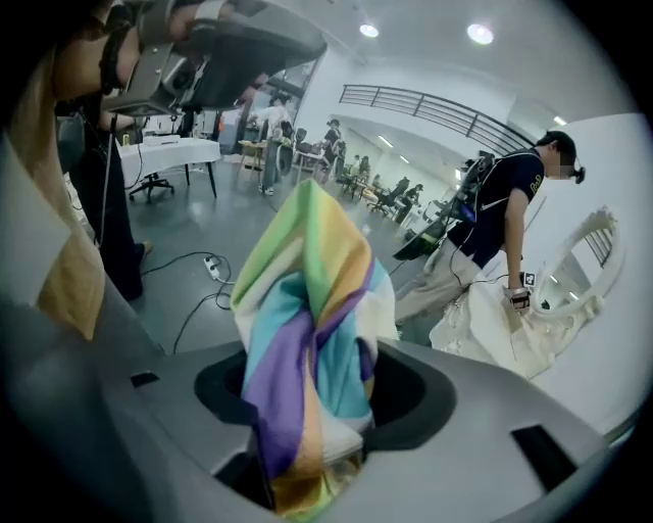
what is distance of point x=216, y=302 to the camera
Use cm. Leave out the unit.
93
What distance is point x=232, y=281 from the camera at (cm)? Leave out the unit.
110
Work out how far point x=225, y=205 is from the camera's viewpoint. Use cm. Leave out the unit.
186
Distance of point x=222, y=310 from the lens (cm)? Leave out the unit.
91
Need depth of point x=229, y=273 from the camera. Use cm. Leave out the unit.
114
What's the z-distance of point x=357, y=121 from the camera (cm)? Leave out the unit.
457
